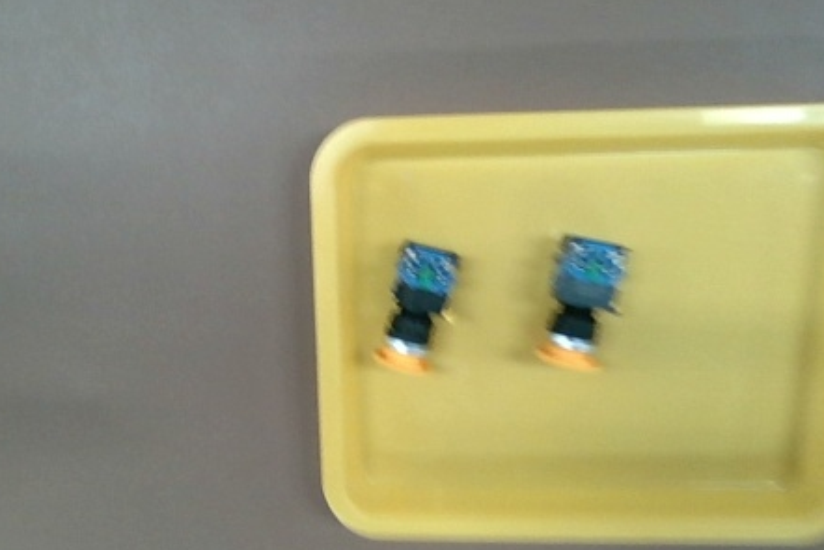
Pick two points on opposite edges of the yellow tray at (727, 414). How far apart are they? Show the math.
Physical size: about 26.6 cm
Edge pixels: (610, 110), (610, 541)
Size in pixels = 541 - 110 = 431 px
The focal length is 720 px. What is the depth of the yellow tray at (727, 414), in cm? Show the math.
Depth = focal length * physical size / size in pixels = 720 * 26.6 / 431 = 44.4 cm
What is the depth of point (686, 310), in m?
0.452
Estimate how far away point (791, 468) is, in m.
0.465
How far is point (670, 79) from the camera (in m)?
0.424
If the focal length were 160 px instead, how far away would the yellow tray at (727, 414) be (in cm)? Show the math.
Depth = focal length * physical size / size in pixels = 160 * 26.6 / 431 = 9.9 cm
